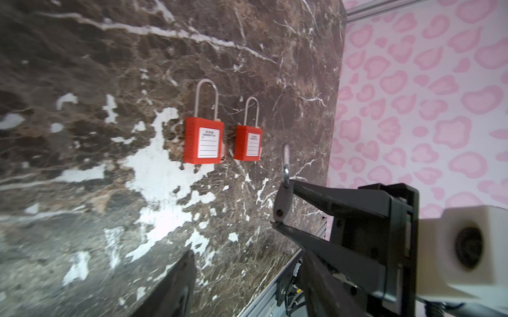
**Question:** Suppose the image were accidentally flipped horizontally. Would the silver shackle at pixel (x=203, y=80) then show up to the left or right of the marble?
**Answer:** left

**Question:** What sign is the marble's horizontal offset from centre if leftward counts as positive, positive or negative?
**Answer:** positive

**Question:** If the gripper swept sideways toward the red padlock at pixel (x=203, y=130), which of its sides, right or left, would the gripper reach last, as seen from the camera?
**Answer:** left

**Question:** If the picture loses rows of pixels from its top, does the red padlock outlast the marble?
**Answer:** no

**Question:** Scanning this photo from top to bottom, which of the silver shackle or the marble do you reach last?
**Answer:** the marble

